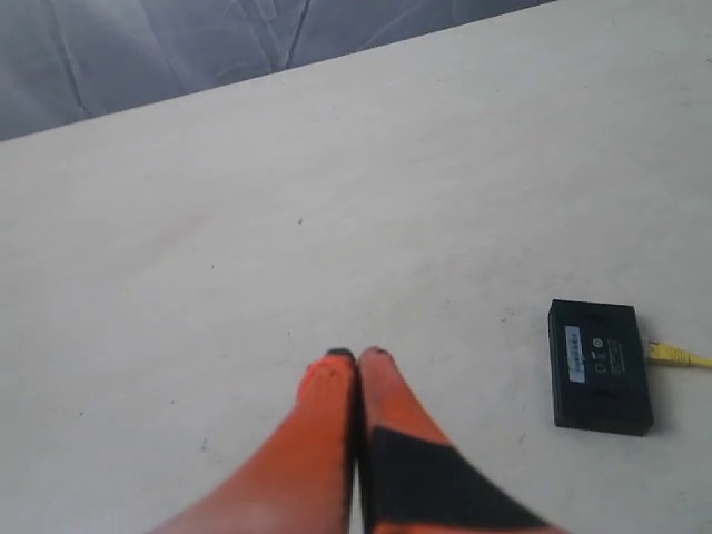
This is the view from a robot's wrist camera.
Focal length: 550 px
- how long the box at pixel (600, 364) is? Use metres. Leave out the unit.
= 0.084
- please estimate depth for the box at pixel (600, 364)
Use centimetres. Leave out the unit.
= 35.2
